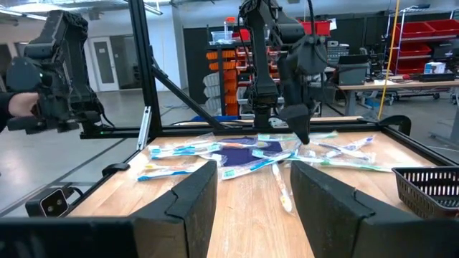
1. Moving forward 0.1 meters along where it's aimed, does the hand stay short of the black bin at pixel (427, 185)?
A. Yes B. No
A
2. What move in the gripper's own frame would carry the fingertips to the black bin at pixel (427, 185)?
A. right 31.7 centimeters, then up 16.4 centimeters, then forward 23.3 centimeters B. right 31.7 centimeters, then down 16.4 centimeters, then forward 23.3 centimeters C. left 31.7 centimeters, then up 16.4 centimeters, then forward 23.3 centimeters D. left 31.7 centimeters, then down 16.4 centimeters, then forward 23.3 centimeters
B
